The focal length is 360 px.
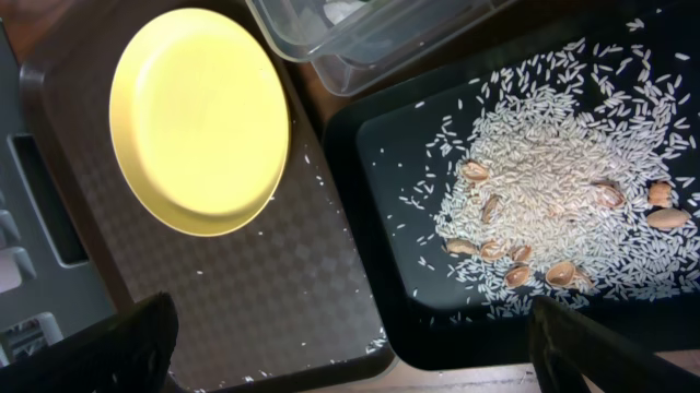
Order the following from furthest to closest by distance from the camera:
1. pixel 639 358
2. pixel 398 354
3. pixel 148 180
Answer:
pixel 148 180
pixel 398 354
pixel 639 358

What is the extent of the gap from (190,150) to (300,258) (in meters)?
0.14

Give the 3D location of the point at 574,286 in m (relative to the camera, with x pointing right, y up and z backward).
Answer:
(0.150, -0.060, -0.231)

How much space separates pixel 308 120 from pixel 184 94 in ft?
0.40

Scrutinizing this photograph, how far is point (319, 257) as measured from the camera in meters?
0.29

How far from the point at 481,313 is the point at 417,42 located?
0.20m

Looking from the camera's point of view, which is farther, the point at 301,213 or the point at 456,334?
the point at 301,213

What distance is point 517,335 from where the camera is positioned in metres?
0.24

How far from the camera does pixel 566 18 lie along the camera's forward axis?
196mm

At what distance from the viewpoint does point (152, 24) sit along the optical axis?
11.30 inches

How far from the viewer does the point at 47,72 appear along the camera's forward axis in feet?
1.20

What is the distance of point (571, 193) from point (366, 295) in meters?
0.16

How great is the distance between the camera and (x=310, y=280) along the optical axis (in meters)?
0.30

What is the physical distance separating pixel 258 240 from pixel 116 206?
172mm

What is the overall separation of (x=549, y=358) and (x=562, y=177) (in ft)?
0.56

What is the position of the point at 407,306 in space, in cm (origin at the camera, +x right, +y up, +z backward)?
(4.7, -8.6, -27.5)

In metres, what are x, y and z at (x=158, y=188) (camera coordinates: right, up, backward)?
(-0.178, 0.006, -0.334)

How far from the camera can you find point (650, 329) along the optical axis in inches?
8.32

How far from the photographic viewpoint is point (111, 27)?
32.7 centimetres

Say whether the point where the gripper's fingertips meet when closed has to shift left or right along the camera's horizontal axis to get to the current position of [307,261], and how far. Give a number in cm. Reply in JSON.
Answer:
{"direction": "left", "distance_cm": 3.3}

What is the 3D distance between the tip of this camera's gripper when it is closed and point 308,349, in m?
0.25

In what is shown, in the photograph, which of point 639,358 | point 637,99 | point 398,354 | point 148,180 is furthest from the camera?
point 148,180

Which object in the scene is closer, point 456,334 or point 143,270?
point 456,334

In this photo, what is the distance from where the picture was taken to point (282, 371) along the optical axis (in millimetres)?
330

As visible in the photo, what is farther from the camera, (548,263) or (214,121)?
(214,121)

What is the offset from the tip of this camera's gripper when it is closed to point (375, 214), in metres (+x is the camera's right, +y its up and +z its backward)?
(0.022, 0.020, -0.175)

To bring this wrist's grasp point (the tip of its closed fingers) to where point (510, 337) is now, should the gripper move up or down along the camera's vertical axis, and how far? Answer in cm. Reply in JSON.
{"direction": "down", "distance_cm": 6.4}
